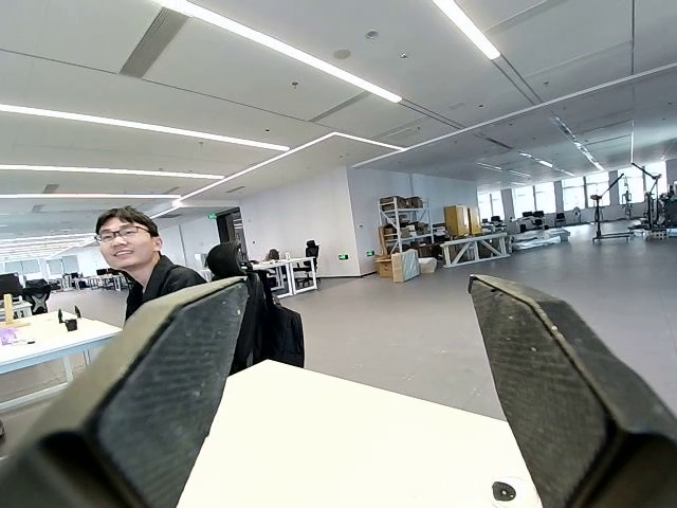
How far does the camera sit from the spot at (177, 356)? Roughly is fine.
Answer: 67 mm
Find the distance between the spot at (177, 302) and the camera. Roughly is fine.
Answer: 71 mm
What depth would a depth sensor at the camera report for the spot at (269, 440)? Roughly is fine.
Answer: 519 mm
